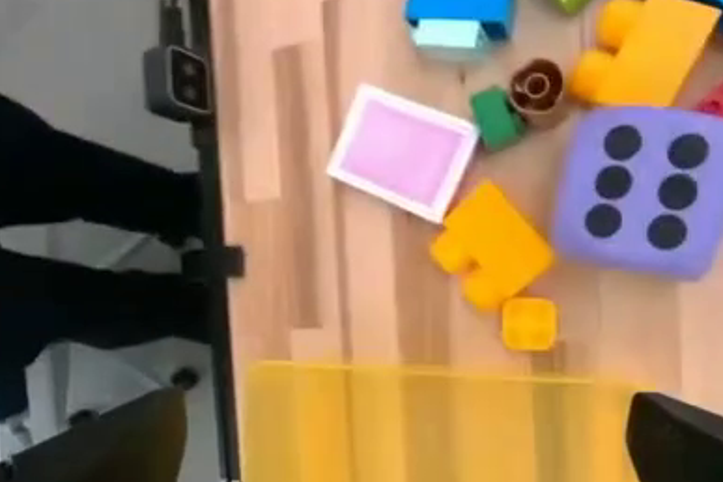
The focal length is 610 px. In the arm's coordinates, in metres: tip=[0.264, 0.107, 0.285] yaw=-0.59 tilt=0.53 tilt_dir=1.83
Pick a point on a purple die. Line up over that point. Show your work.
Purple die: at (647, 185)
Spot straight below the gripper: (563, 332)
Gap right in the picture ≈ 0.045 m
Gap up in the picture ≈ 0.076 m
Picture right, in the arm's axes = (cos(yaw), sin(yaw)) = (cos(-0.59), sin(-0.59)) = (0.831, -0.556)
Picture up, in the arm's axes = (-sin(yaw), cos(yaw)) = (0.556, 0.831)
Move = gap right × picture right + gap up × picture up = 0.045 × (0.831, -0.556) + 0.076 × (0.556, 0.831) = (0.080, 0.038) m
New position = tip + move = (0.264, 0.107) + (0.080, 0.038) = (0.344, 0.145) m
Distance to move = √(0.080² + 0.038²) = 0.089 m
Lined up before the move (within 0.02 m)? 0.089 ≥ 0.02, so no
